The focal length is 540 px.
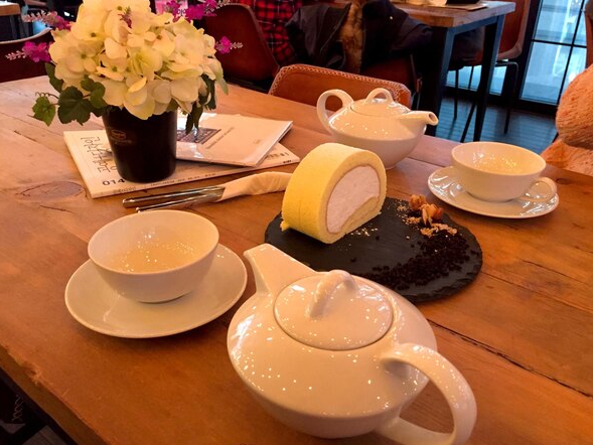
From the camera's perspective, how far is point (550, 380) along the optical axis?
0.54 metres

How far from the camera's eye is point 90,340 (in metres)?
0.58

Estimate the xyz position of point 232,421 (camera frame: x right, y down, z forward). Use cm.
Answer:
(-6, 18, 48)

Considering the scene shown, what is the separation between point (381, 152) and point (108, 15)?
0.49 metres

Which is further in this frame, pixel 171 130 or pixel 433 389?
pixel 171 130

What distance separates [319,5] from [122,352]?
190 cm

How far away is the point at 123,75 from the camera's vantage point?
80cm

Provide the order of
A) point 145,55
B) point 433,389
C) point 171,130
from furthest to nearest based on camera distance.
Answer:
point 171,130
point 145,55
point 433,389

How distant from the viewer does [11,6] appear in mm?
2710

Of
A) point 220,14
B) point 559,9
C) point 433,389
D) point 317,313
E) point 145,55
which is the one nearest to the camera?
point 317,313

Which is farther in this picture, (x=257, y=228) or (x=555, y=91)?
(x=555, y=91)

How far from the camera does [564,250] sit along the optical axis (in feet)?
2.52

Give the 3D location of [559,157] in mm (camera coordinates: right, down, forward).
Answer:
(562, -139, 1152)

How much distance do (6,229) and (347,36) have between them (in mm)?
1642

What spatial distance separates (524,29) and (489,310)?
289 cm

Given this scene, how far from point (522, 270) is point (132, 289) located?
1.63 feet

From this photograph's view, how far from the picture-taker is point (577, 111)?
35.8 inches

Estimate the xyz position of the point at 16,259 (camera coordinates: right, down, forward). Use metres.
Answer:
(-0.37, 0.05, 0.72)

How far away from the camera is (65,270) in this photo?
69 cm

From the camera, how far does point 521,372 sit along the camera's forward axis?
1.80ft

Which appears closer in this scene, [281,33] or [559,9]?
[281,33]

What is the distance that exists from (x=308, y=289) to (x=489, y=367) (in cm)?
23

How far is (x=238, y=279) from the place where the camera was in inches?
25.8
